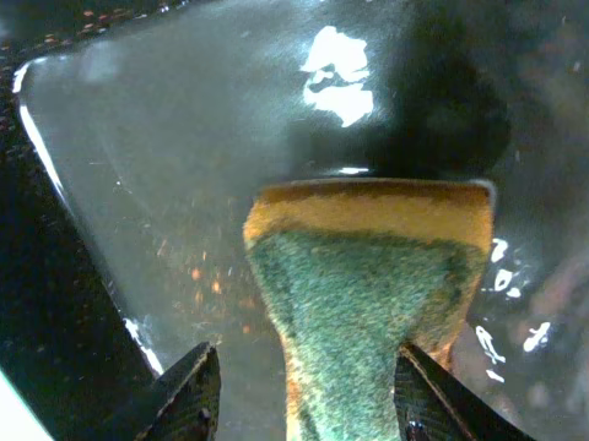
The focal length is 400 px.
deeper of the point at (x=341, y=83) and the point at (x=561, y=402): The point at (x=561, y=402)
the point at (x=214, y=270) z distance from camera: 0.13m
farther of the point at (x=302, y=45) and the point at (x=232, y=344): The point at (x=232, y=344)
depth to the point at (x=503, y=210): 0.10m
